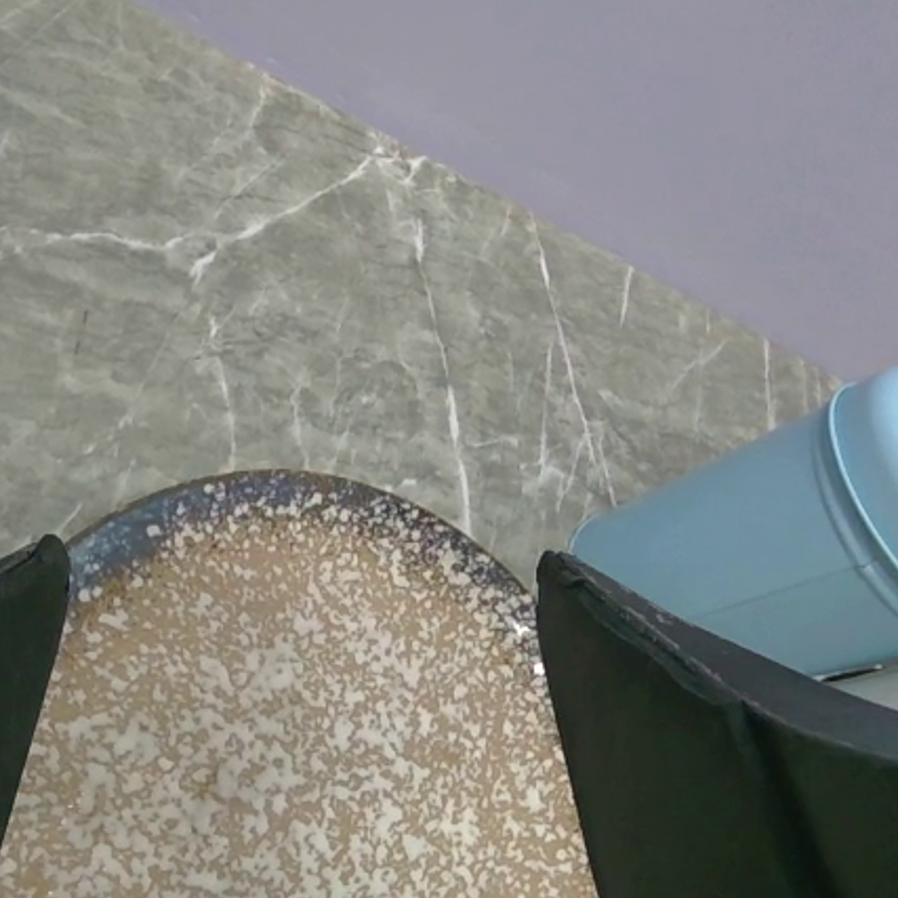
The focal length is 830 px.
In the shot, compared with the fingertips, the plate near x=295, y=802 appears lower.
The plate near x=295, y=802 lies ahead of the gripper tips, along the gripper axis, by 1.0 centimeters.
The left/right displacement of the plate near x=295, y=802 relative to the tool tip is 0.7 centimeters to the left.
